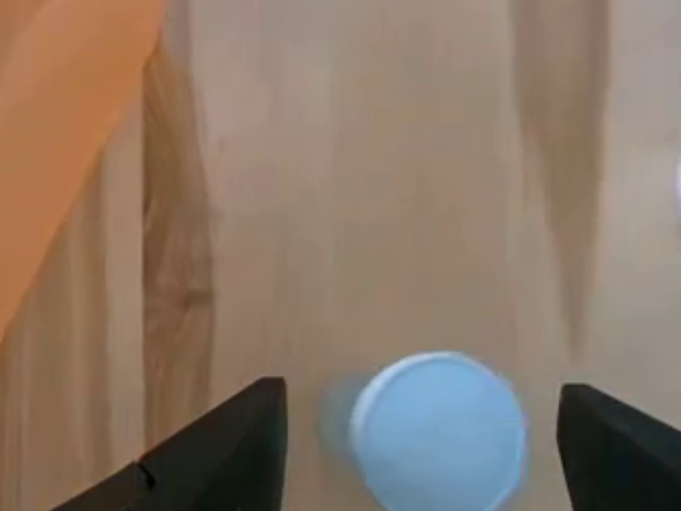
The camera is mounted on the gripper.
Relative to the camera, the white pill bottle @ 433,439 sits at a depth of 10.1 cm.
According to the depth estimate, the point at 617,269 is 17.9 cm from the camera.
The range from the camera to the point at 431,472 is 9.9 cm.
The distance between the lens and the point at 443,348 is 16.6 cm.
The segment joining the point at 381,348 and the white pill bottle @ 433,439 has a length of 6.3 cm.
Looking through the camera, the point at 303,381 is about 15.9 cm away.
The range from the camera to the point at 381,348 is 16.4 cm.
